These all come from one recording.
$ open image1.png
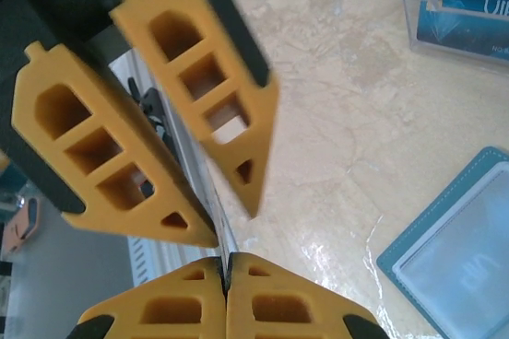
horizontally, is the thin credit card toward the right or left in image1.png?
right

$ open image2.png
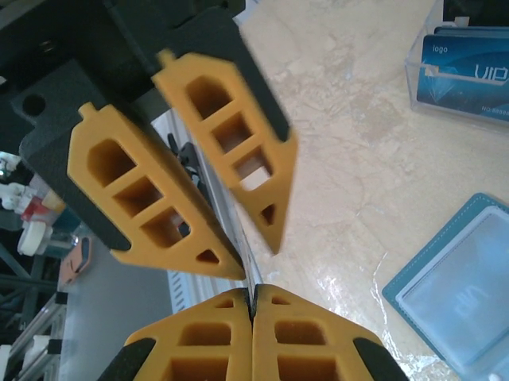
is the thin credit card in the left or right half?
right

